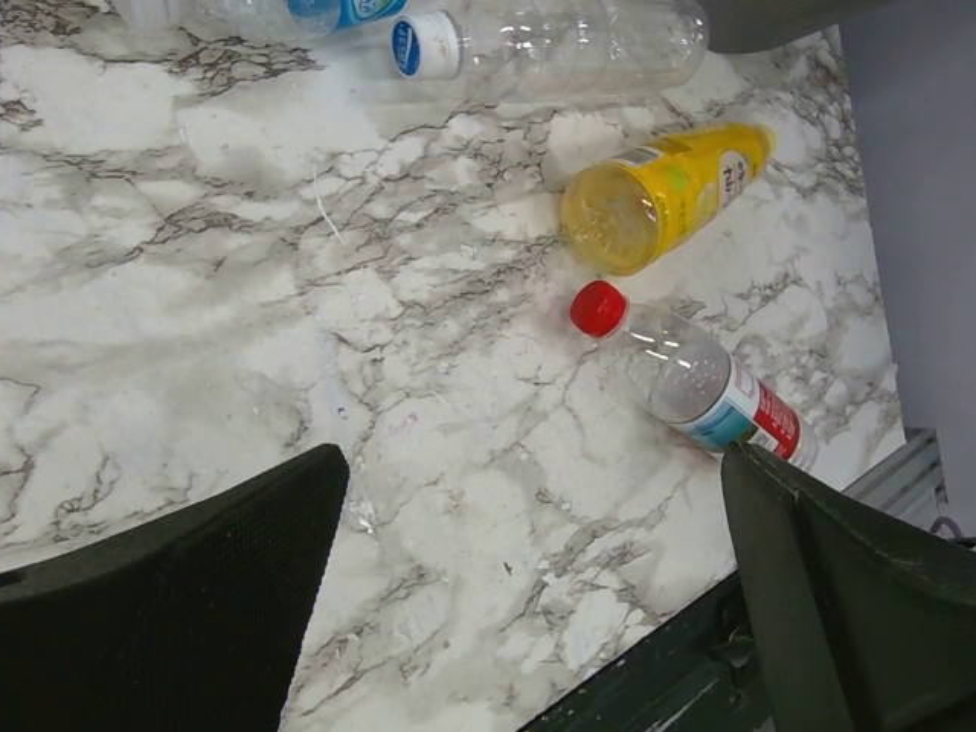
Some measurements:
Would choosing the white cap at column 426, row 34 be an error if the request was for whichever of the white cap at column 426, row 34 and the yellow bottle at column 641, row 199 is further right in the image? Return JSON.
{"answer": "yes"}
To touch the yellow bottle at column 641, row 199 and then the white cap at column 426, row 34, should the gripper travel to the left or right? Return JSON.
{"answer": "left"}
